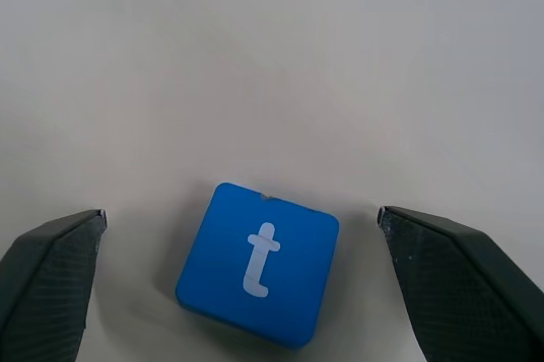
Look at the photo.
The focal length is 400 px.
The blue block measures 3 cm across.
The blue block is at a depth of 9 cm.
